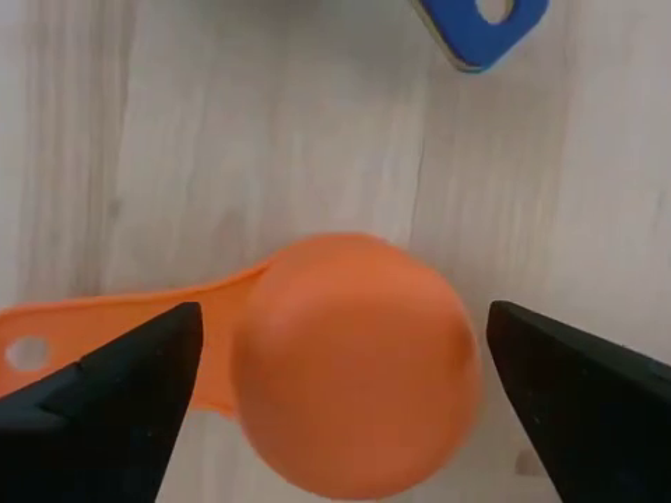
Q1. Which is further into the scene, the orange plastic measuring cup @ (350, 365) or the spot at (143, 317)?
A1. The spot at (143, 317)

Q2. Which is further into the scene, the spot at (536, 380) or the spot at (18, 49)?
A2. The spot at (18, 49)

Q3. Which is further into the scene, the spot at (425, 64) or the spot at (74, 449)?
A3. The spot at (425, 64)

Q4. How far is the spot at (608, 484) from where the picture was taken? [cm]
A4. 7.4 cm

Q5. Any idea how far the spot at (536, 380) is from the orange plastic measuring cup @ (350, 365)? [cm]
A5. 3.9 cm

